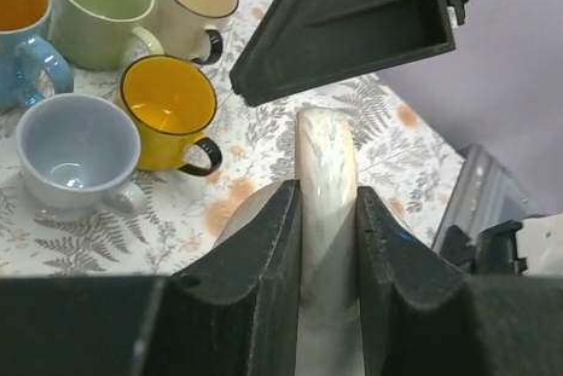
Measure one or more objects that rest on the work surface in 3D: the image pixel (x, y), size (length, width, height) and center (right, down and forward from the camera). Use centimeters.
- light gray mug: [79, 155], [9.8, 8.2, 9.6], [-16.7, -1.6, 41.8] cm

